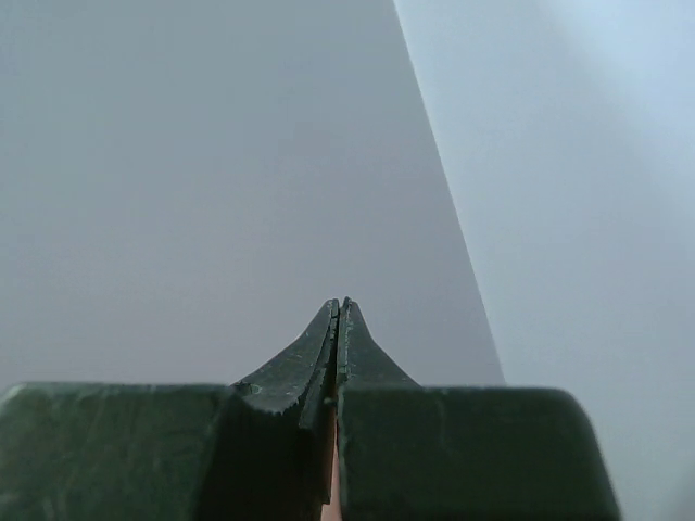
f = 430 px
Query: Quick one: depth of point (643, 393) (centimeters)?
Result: around 44 centimeters
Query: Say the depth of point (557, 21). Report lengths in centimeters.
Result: around 37 centimeters
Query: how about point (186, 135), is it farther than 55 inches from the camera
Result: no
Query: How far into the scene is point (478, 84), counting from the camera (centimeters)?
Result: around 53 centimeters
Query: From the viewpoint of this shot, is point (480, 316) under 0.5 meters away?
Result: no
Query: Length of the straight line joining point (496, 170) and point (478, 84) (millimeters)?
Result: around 114 millimeters
